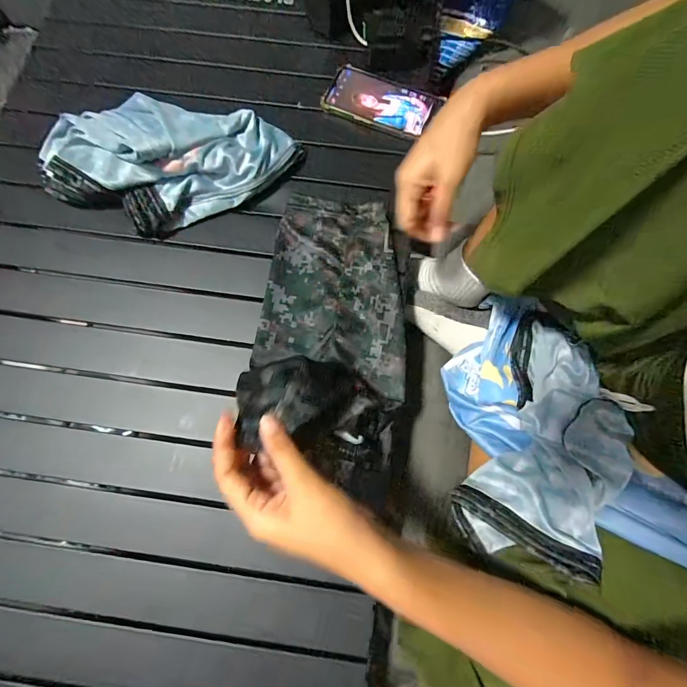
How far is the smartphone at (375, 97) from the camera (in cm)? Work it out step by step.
Edge pixels: (330, 85), (428, 119)
Actual span across the line of sight ≈ 14.6 cm
Span in pixels = sqrt((428 - 330)^2 + (119 - 85)^2) = 104 px
Focal length ≈ 360 px
Depth = focal length * actual span / span in pixels = 360 * 14.6 / 104 = 50.5 cm
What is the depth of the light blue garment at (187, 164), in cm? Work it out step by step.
Edge pixels: (53, 124), (298, 161)
Actual span across the line of sight ≈ 31.0 cm
Span in pixels = sqrt((298 - 53)^2 + (161 - 124)^2) = 248 px
Depth = focal length * actual span / span in pixels = 360 * 31.0 / 248 = 45.0 cm
